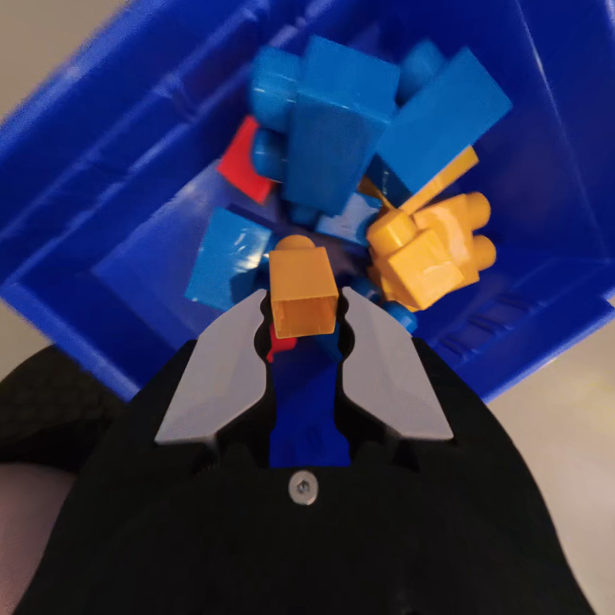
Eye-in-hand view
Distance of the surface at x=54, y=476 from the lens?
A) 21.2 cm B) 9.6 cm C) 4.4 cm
A)

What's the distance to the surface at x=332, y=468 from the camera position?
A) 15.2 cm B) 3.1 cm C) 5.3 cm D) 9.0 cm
C)

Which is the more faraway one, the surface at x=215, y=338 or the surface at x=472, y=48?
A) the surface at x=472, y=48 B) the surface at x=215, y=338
A)

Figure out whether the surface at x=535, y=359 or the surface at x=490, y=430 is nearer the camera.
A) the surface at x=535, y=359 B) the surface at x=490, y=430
B)

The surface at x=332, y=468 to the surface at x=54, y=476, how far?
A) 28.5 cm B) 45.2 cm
A)

